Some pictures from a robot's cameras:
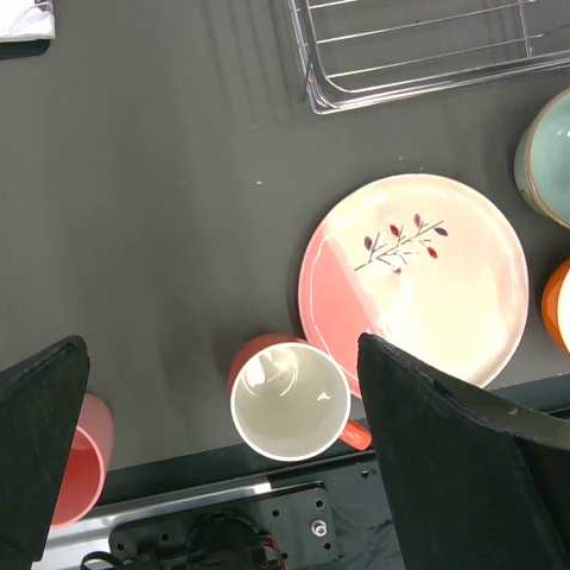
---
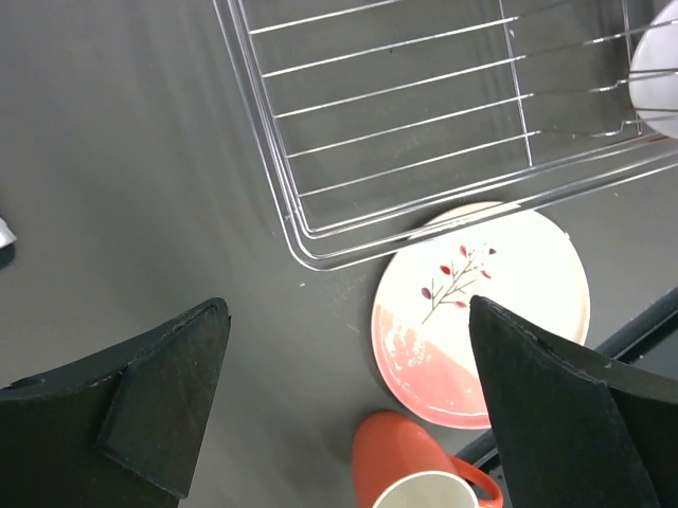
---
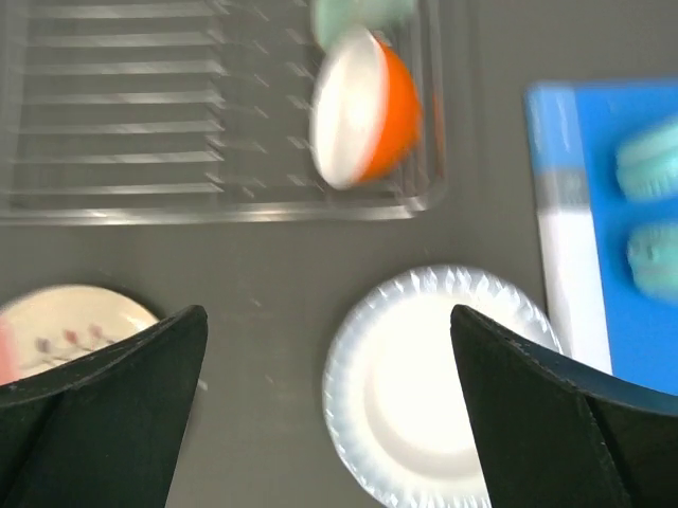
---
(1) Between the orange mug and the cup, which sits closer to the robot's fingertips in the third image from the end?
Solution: cup
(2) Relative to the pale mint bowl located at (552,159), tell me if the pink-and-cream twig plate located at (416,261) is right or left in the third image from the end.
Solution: left
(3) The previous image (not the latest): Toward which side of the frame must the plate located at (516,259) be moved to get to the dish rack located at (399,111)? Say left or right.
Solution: left
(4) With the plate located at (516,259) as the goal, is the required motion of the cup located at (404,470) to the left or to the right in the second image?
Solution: right
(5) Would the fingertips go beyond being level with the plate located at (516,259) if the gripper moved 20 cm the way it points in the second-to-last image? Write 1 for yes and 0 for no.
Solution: 1
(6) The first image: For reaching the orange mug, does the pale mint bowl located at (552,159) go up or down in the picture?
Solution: down
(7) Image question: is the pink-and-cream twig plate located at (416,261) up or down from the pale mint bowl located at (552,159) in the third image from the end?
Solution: down
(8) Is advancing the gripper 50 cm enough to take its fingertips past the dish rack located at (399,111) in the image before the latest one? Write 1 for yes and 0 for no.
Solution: 1
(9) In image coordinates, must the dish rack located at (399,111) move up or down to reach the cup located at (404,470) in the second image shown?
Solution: down
